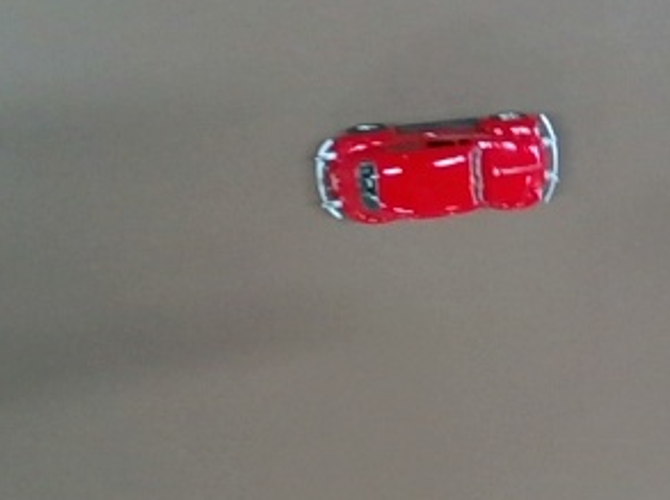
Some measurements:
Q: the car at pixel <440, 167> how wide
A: 46 millimetres
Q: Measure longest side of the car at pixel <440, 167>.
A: 118 millimetres
